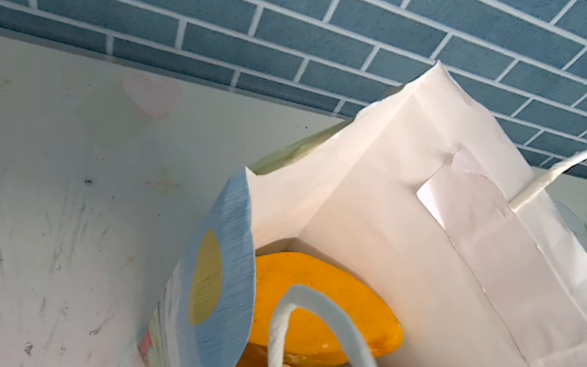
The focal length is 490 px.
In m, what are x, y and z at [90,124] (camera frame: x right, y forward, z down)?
(-0.177, 0.462, -0.045)

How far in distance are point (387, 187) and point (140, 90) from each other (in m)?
0.349

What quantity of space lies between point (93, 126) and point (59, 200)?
0.076 meters

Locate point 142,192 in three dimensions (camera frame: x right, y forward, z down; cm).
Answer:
(-12.9, 44.3, 1.1)

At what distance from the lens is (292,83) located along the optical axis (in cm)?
55.4

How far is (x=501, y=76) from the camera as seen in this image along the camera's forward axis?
1.822 ft

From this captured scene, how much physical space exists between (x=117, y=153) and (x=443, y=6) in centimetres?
33.0

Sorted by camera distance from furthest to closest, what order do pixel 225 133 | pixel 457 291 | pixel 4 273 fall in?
pixel 225 133 → pixel 4 273 → pixel 457 291

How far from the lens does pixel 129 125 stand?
474 mm

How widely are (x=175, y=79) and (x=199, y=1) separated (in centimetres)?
7.8

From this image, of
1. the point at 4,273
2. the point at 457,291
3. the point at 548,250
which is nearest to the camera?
the point at 548,250

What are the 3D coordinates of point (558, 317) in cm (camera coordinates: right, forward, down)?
(10.4, 17.6, 4.9)

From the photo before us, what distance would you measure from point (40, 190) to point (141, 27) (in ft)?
0.571

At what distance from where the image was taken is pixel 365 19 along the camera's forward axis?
491mm

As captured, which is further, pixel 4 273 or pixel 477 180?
pixel 4 273

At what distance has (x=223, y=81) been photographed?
54.8 centimetres

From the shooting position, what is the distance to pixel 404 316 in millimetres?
244

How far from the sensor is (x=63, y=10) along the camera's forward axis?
48.3 centimetres

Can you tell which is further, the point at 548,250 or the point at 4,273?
the point at 4,273

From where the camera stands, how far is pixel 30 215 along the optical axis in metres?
0.401

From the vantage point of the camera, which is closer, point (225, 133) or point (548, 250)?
point (548, 250)

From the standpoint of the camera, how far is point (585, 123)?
62.8 centimetres

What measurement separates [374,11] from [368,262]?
12.07 inches
